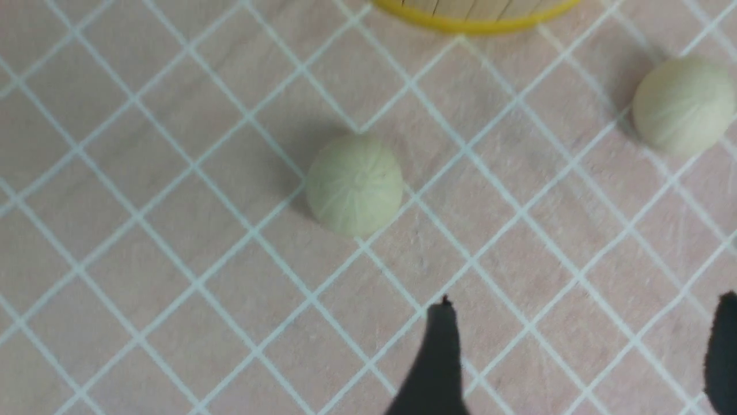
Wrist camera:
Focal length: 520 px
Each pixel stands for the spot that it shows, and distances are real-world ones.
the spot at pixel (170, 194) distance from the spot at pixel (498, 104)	19.3 centimetres
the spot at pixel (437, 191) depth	29.9 centimetres
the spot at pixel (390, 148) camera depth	29.8 centimetres
